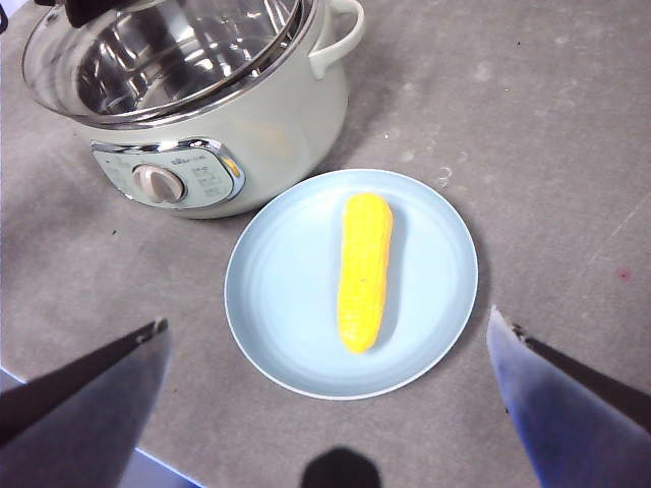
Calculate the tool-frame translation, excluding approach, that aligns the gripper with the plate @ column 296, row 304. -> Left 30 millimeters / down 110 millimeters
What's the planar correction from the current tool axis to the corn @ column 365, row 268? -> Right 25 millimeters / down 70 millimeters
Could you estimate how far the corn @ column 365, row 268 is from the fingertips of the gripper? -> Roughly 211 millimeters
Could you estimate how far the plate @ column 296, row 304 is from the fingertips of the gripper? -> Roughly 242 millimeters
